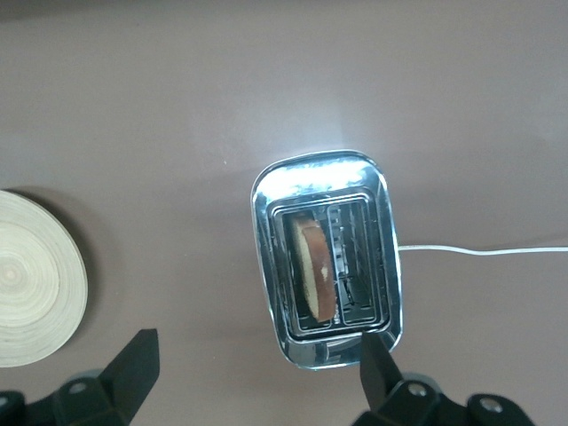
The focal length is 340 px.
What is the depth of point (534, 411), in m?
0.604
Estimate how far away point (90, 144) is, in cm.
55.7
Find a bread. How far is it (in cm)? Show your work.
Pixel: (311, 244)
Endpoints: (304, 217), (326, 319)
Size in the image = sqrt((326 - 304)^2 + (319 - 217)^2) = 104 px
Actual size: about 11.1 cm
Depth = focal length * actual size / size in the image = 340 * 11.1 / 104 = 36.3 cm
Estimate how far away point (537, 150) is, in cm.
53.8
